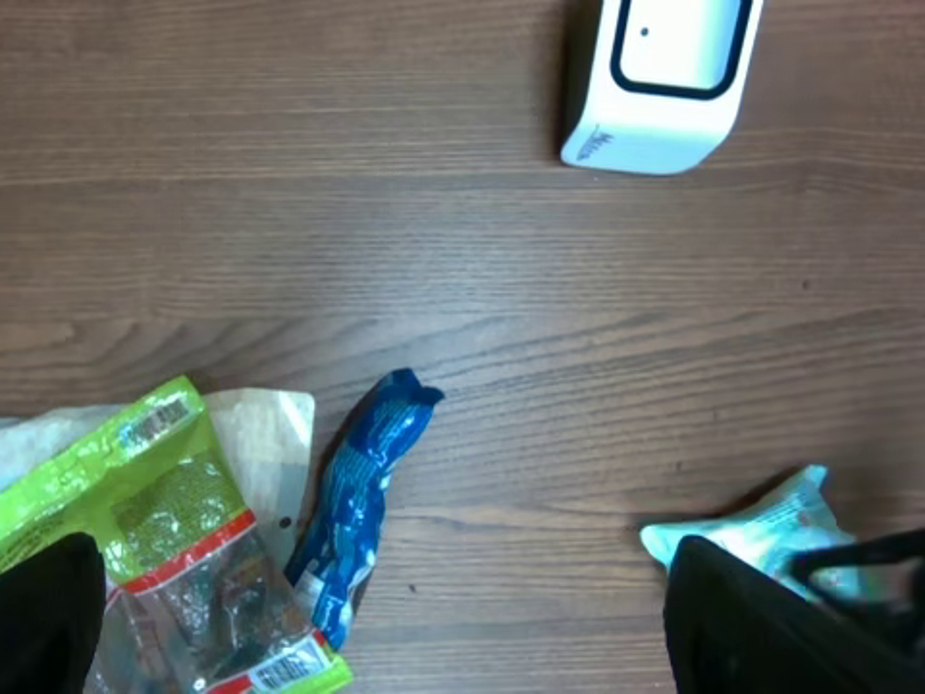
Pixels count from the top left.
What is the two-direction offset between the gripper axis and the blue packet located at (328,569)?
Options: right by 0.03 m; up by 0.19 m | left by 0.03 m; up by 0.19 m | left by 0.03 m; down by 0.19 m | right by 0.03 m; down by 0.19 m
left by 0.03 m; down by 0.19 m
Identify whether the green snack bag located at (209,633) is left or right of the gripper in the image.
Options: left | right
left
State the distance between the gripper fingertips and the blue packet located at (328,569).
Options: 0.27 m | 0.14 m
0.27 m
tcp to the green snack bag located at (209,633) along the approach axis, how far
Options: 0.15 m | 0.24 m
0.15 m
